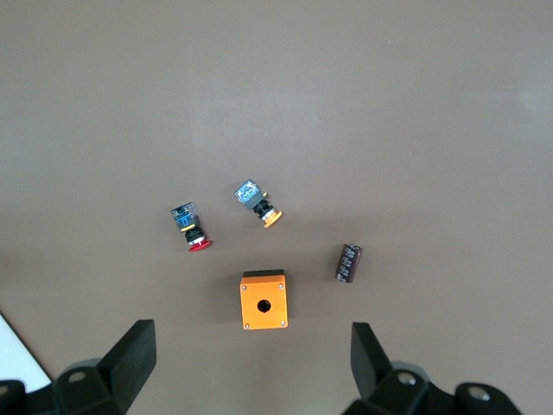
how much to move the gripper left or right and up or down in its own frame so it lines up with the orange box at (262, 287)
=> Left 1.2 centimeters, down 10.7 centimeters
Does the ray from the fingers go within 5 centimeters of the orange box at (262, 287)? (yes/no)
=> No
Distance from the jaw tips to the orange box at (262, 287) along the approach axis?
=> ~35.7 centimeters
